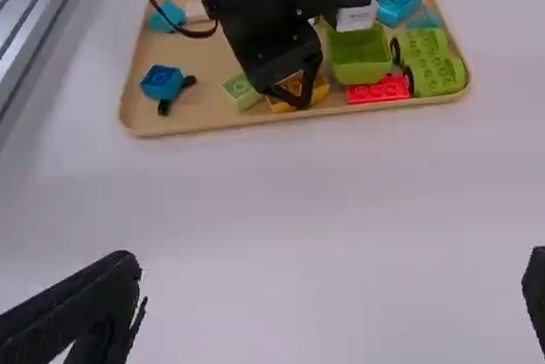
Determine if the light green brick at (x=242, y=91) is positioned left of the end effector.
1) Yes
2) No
1
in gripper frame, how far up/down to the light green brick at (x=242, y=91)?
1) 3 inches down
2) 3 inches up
1
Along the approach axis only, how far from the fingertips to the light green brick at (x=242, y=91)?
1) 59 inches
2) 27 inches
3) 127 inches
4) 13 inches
4
